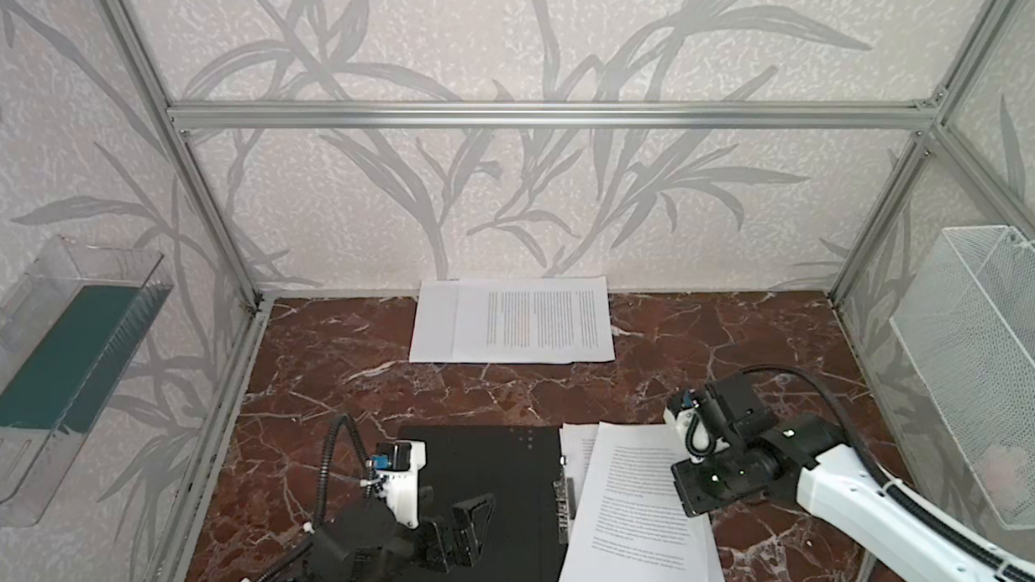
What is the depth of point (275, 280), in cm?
124.7
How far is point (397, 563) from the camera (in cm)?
65.3
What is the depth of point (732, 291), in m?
1.26
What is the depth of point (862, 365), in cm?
117.8
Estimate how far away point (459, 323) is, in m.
1.19
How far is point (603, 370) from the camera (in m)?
1.12
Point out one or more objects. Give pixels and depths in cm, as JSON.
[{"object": "silver metal folder clip", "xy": [562, 488], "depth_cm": 96.0}]
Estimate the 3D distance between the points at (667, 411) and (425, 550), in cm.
35.5
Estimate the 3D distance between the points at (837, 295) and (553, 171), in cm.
65.3
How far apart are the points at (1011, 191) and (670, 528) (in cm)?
66.6
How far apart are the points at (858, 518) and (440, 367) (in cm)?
74.9
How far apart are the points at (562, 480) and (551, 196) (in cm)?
50.4
